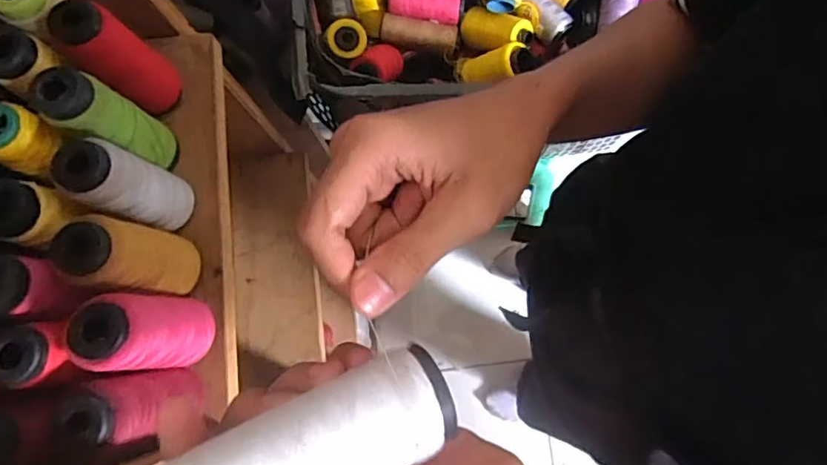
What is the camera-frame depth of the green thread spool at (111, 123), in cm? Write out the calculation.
Opposite edges: (29, 88), (178, 145)
Actual size across the view ≈ 11.1 cm
Apparent size = √((178 − 29)² + (145 − 88)²) = 160 px
Focal length ≈ 550 px
Distance from the camera = focal length × actual size / apparent size = 550 × 11.1 / 160 = 38.2 cm
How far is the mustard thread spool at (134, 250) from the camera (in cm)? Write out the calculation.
Opposite edges: (49, 244), (202, 270)
Actual size across the view ≈ 10.1 cm
Apparent size = √((202 − 49)² + (270 − 244)²) = 155 px
Distance from the camera = focal length × actual size / apparent size = 550 × 10.1 / 155 = 35.8 cm
